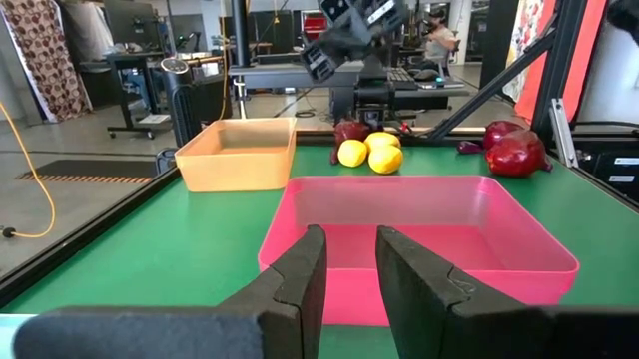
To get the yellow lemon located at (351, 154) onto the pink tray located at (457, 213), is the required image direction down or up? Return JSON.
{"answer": "down"}
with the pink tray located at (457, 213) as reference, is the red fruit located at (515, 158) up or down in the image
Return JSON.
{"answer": "up"}
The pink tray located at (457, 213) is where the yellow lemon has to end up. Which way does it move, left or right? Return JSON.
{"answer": "right"}
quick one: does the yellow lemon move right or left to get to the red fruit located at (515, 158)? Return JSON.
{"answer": "right"}
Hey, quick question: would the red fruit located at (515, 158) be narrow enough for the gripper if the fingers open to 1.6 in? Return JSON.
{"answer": false}
